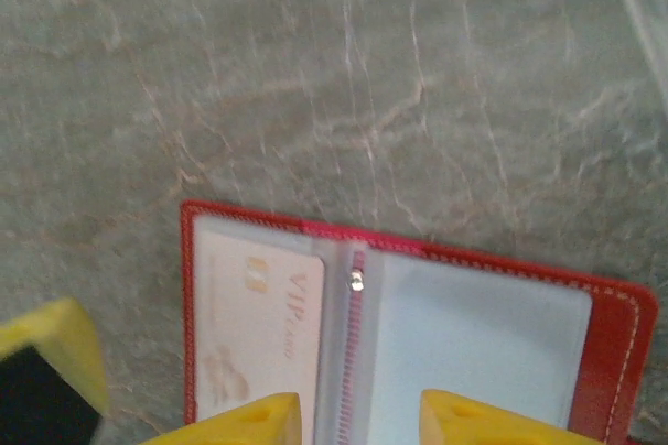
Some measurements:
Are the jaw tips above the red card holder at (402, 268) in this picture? No.
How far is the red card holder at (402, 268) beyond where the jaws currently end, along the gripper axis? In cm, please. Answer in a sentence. Projected onto the approach axis, the distance from the fingertips to the red card holder at (402, 268) comes to 4.5 centimetres.
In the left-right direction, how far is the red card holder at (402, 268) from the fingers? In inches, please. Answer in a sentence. The off-center distance of the red card holder at (402, 268) from the gripper centerline is 0.5 inches to the right.
